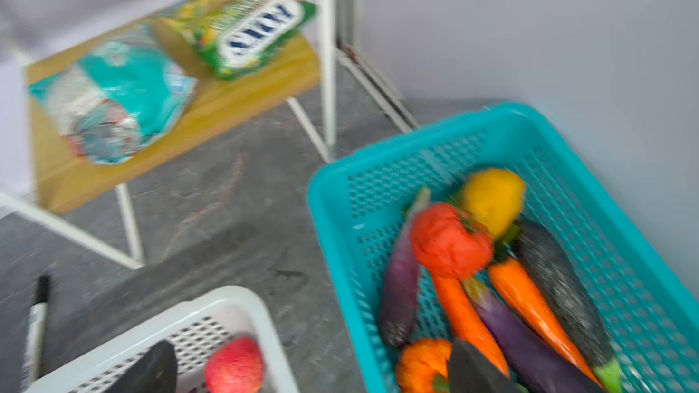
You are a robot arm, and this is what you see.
Would shoving the teal basket @ column 692, row 386 leftward bring it closer to the middle of the picture? yes
With the camera held level facing south, which way from centre lies the teal packet @ column 112, row 103, east or west? east
